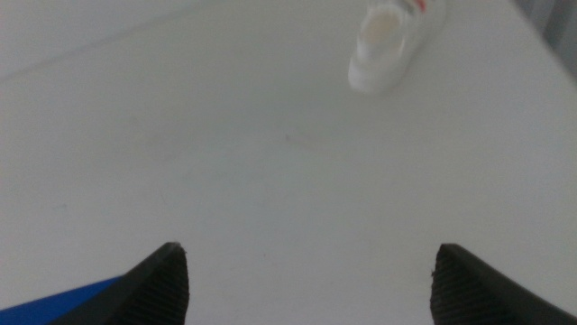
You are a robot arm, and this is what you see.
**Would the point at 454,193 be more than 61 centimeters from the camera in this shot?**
nope

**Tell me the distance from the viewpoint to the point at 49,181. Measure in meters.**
It's roughly 0.424 meters from the lens.

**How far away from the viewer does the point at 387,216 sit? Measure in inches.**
Around 12.1 inches.

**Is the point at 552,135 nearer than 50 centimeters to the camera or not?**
yep

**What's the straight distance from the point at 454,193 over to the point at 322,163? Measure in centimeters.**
That's roughly 10.5 centimeters.

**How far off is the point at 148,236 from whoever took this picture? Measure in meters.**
0.358 meters or so.

